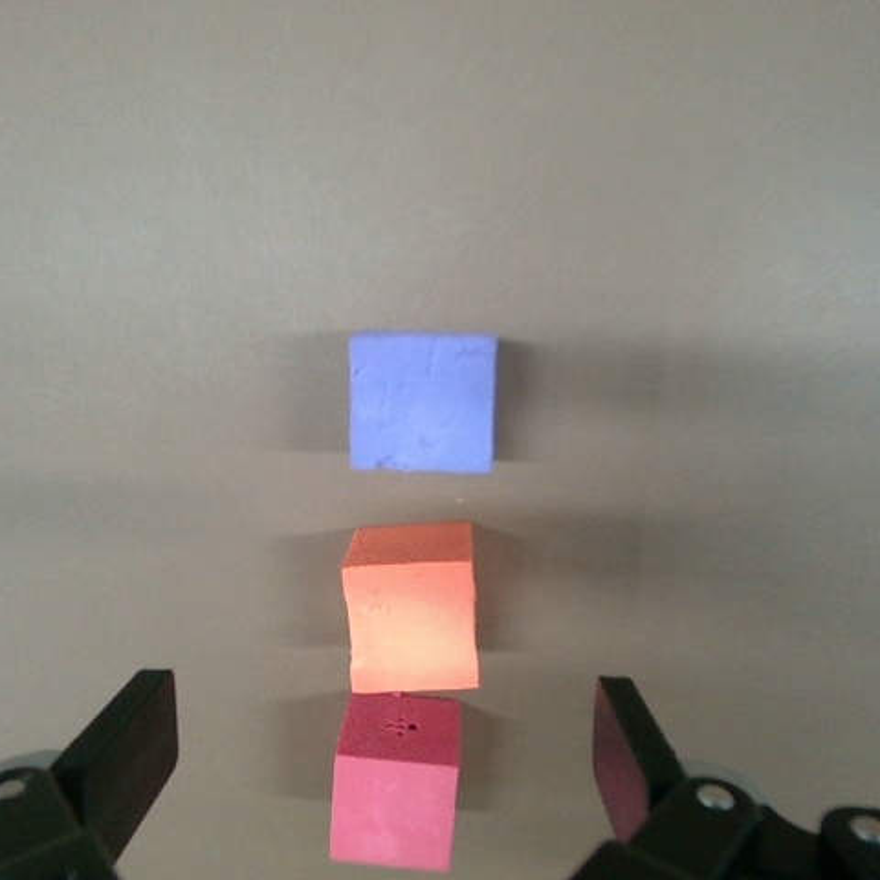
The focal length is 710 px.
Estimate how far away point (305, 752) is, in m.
0.403
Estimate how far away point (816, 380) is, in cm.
35.4
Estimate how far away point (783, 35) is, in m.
0.324
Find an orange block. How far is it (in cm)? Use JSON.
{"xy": [407, 572], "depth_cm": 32.2}
